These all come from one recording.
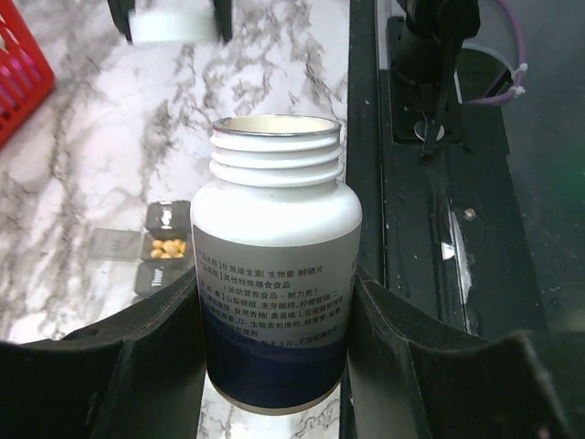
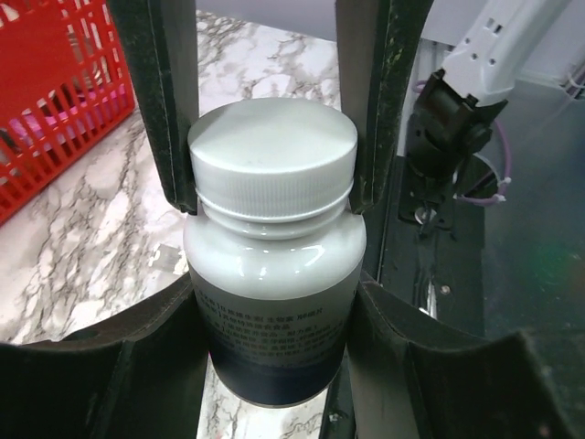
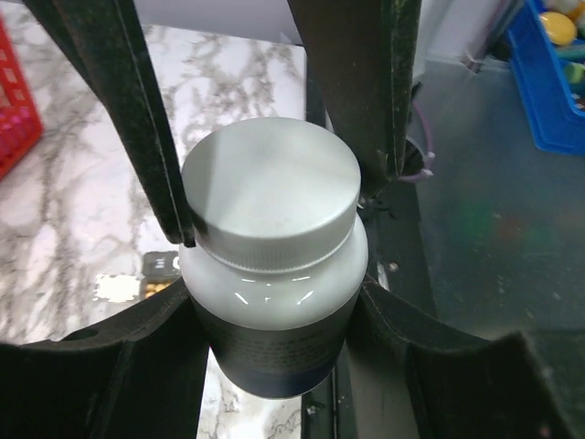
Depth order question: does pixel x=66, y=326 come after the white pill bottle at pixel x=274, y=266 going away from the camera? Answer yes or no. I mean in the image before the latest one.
Yes.
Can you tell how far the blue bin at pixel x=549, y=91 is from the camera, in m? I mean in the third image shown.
Roughly 0.597 m from the viewpoint.
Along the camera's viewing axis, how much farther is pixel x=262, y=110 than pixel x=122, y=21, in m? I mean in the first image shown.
About 0.245 m further away.
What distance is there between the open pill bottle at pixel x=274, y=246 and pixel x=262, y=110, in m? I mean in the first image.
I'd say 0.344 m.
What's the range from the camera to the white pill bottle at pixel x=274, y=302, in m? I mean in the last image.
The camera is 0.081 m from the white pill bottle at pixel x=274, y=302.
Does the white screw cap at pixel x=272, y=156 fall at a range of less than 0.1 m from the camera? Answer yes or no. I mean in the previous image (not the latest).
Yes.
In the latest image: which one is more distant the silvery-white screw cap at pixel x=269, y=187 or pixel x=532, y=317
I'd go with pixel x=532, y=317.
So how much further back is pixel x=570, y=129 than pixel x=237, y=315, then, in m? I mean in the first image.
0.272 m farther.
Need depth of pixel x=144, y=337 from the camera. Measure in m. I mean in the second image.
Approximately 0.076 m.
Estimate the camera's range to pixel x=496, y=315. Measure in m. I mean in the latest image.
Maybe 0.431 m.
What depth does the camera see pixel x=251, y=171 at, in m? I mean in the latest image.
About 0.076 m from the camera.
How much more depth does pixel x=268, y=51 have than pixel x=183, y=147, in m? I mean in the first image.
That's about 0.064 m.
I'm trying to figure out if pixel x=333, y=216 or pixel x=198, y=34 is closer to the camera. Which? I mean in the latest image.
I'd say pixel x=333, y=216.
